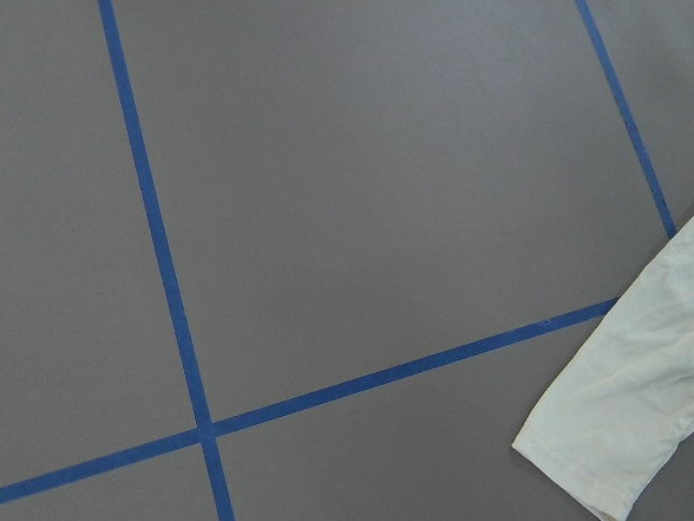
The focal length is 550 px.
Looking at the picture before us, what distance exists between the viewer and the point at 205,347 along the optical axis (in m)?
0.386

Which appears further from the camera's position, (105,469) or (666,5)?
(666,5)

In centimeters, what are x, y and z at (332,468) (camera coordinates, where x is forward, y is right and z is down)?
(38.2, -1.0, 14.4)

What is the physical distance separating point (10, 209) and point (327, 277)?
227mm

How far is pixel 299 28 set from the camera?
0.443 metres

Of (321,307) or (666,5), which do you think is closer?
(321,307)

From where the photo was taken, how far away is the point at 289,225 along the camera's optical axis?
0.411 meters

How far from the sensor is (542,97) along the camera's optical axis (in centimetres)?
46.2

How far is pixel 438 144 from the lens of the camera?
440mm

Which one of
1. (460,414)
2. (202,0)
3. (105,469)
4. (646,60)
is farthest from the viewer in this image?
(646,60)

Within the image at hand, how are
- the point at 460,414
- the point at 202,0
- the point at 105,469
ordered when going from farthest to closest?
the point at 202,0
the point at 460,414
the point at 105,469

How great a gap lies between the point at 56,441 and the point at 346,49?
14.04 inches

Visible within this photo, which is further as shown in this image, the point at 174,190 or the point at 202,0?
the point at 202,0

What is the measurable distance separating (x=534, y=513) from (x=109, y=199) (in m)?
0.380

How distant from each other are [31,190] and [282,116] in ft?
0.616

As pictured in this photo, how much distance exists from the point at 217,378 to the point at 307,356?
6.4 cm

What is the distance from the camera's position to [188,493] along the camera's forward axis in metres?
0.367

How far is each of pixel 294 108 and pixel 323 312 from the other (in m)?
0.161

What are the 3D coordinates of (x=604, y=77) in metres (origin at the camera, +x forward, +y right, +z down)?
(0.475, 0.225, -0.160)

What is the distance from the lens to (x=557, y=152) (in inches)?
17.85

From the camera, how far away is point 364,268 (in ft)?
1.352

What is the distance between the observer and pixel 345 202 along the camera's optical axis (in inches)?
16.55

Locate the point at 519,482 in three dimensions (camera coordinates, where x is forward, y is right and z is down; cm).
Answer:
(39.7, 12.5, 16.1)
